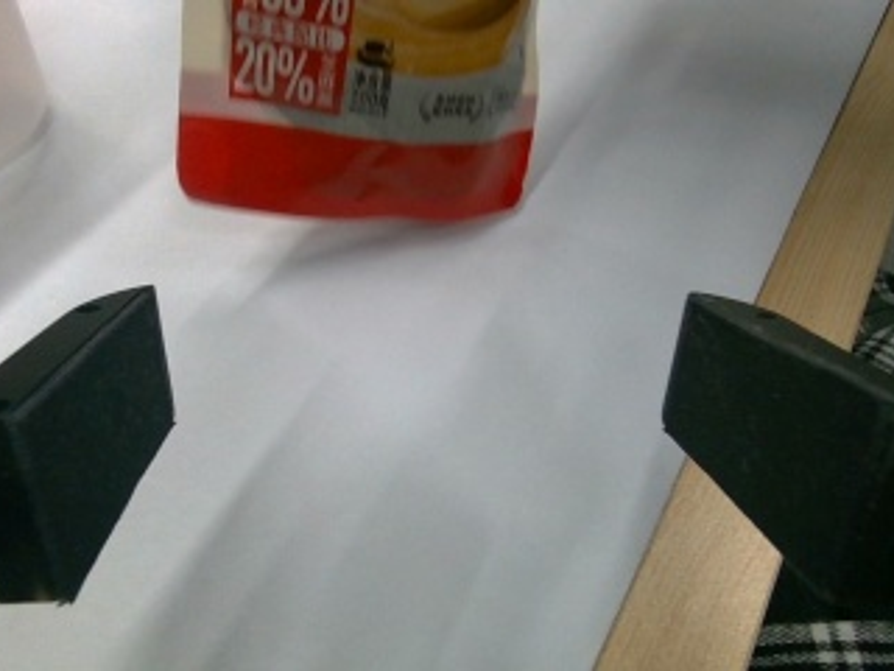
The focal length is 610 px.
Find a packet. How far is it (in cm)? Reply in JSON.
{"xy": [358, 102], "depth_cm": 13.6}
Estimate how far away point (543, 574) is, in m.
0.125
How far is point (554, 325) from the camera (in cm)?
15.6
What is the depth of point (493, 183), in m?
0.161
